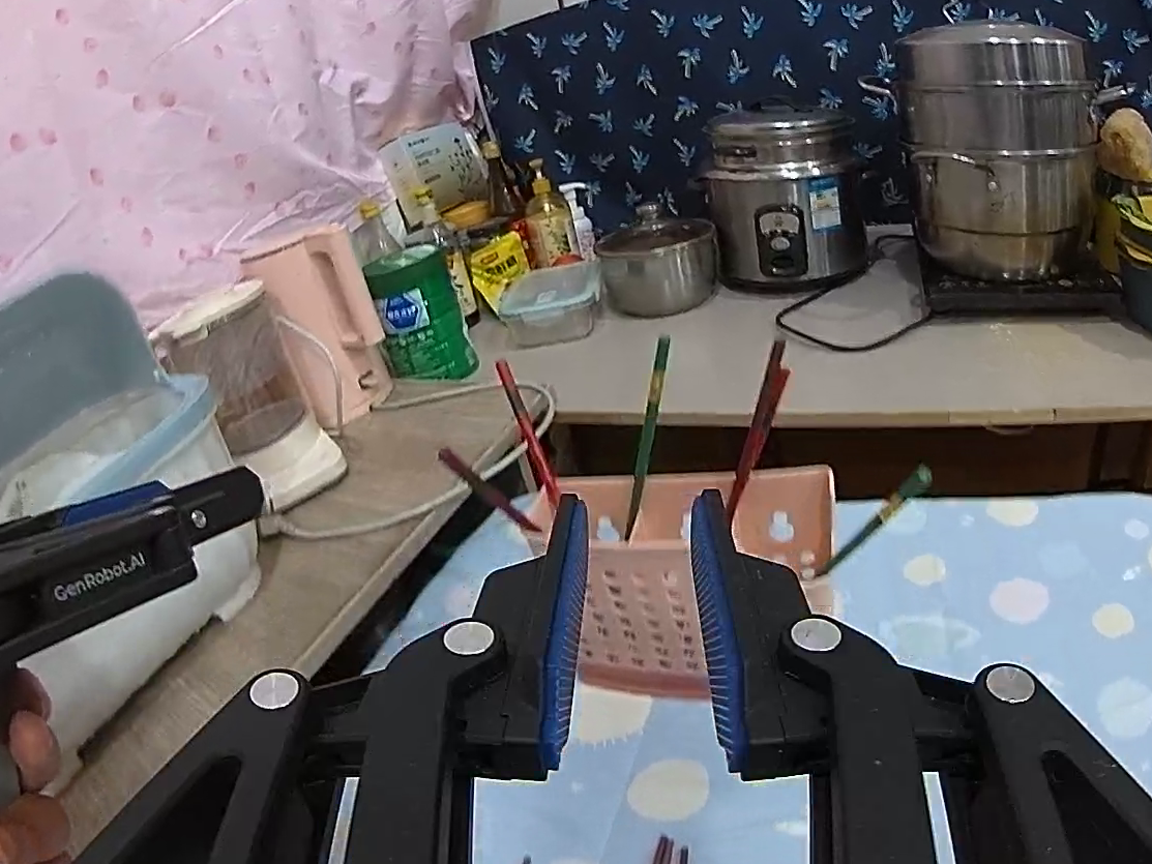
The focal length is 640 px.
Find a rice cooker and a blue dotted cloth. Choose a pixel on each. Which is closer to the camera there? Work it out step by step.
Rice cooker: at (786, 210), depth ~ 87.8 cm
Blue dotted cloth: at (1096, 593), depth ~ 37.5 cm
Compare the depths: 37.5 < 87.8
Answer: blue dotted cloth
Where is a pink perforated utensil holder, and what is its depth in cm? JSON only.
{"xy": [642, 635], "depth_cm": 39.1}
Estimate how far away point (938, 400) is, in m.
0.618
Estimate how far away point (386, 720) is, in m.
0.061
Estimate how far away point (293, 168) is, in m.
0.833
